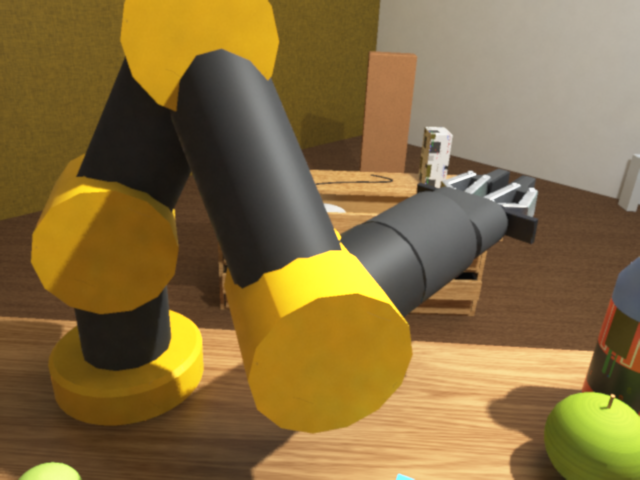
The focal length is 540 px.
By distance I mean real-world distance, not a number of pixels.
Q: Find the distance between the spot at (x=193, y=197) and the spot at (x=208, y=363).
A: around 2.282 m
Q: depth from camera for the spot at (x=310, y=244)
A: around 0.303 m
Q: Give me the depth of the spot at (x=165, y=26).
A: around 0.307 m
